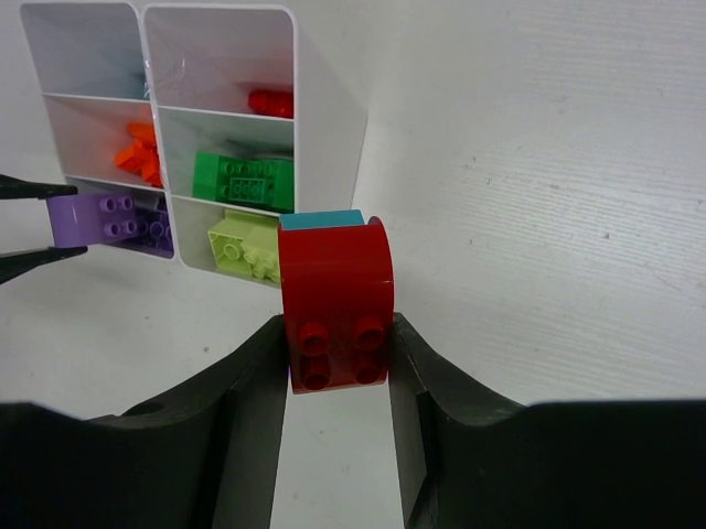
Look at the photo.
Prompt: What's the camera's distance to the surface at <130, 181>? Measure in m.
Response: Looks like 0.350 m.

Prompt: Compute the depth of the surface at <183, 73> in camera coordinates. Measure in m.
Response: That's 0.268 m.

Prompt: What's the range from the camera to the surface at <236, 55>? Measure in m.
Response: Close to 0.274 m.

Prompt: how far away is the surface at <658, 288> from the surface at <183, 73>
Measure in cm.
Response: The distance is about 32.7 cm.

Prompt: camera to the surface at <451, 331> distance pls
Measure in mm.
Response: Close to 314 mm.

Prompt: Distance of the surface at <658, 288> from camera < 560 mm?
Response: Yes.

